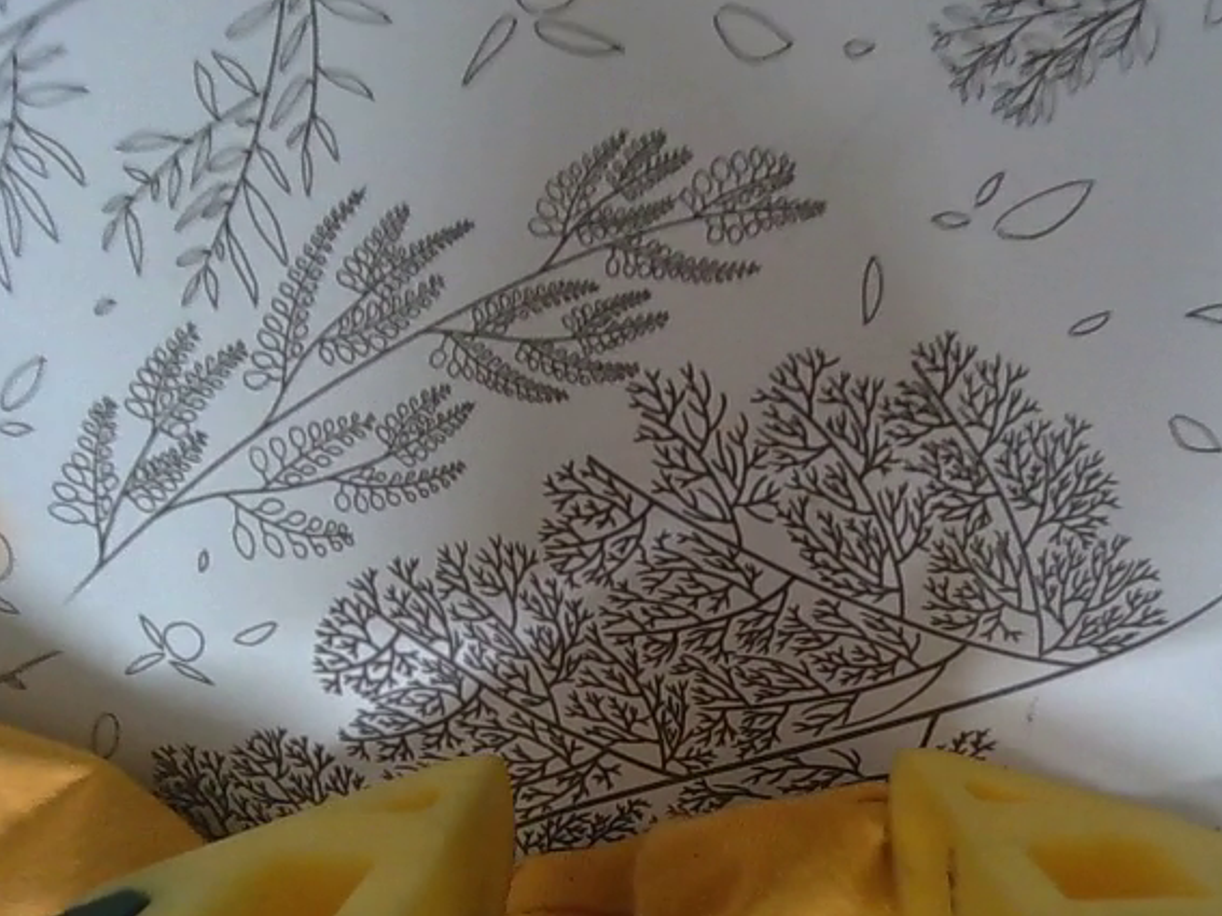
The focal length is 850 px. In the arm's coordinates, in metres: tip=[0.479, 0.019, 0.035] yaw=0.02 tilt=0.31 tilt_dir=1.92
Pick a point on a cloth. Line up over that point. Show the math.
Cloth: at (759, 893)
Spot straight below the gripper: (713, 723)
Gap right in the picture ≈ 0.007 m
Gap up in the picture ≈ -0.010 m
Picture right, in the arm's axes = (cos(yaw), sin(yaw)) = (cos(0.02), sin(0.02)) = (1.000, 0.020)
Picture up, in the arm's axes = (-sin(yaw), cos(yaw)) = (-0.020, 1.000)
Move = gap right · picture right + gap up · picture up = 0.007 · (1.000, 0.020) + (-0.010) · (-0.020, 1.000) = (0.007, -0.010) m
Target = tip + move = (0.479, 0.019) + (0.007, -0.010) = (0.486, 0.009) m
Length of the move = √(0.007² + (-0.010)²) = 0.012 m
Lined up to begin with (within 0.02 m)? 0.012 < 0.02, so yes
